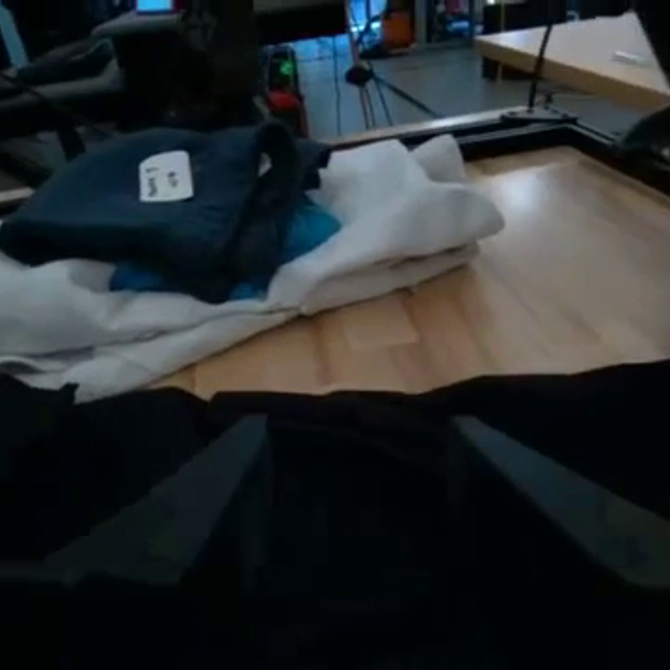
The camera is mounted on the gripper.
Q: Is the black cloth @ x=209, y=239 to be moved right or left in the image to line up with the gripper, which stays still?
A: Right.
Q: Horizontally speaking, would a leftward step take the gripper toward the white cloth @ x=47, y=328?
A: Yes.
Q: Would you say the white tag @ x=168, y=183 is to the right of my fingertips?
A: No.
Q: To bring the white tag @ x=168, y=183 over to the white cloth @ x=47, y=328, does the robot need to move it down or up in the image?
A: Down.
